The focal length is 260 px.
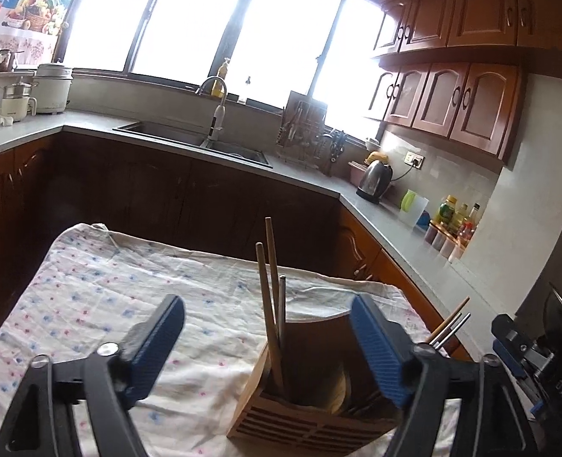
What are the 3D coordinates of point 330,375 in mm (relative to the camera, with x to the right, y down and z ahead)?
(49, 139, 220)

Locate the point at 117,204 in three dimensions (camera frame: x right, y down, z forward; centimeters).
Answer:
(-78.4, -11.5, 109.0)

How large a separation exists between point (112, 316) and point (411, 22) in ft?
5.957

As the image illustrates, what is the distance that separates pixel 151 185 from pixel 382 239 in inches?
39.18

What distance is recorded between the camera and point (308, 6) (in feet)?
4.660

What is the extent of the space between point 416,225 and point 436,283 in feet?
2.249

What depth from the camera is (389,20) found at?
1269mm

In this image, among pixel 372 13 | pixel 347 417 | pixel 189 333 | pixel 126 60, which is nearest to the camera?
pixel 347 417

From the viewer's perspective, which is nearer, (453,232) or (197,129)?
(453,232)

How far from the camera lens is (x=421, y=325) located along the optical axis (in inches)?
21.03

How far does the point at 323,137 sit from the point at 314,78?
54.9 centimetres

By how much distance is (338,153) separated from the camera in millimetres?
1565

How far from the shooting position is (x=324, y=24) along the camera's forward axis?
4.937ft

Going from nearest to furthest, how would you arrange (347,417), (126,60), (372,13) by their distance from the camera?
(347,417), (126,60), (372,13)

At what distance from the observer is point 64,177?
961mm

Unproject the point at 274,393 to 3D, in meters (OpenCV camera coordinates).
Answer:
(-0.003, 0.131, 0.182)

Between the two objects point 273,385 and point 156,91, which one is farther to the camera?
point 156,91

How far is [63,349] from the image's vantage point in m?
0.213

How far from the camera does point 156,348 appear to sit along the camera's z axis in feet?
0.251

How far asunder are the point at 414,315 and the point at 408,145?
1.416m

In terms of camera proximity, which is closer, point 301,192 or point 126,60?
point 301,192

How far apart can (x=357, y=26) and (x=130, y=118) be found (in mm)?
1791

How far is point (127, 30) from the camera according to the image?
1.246 meters
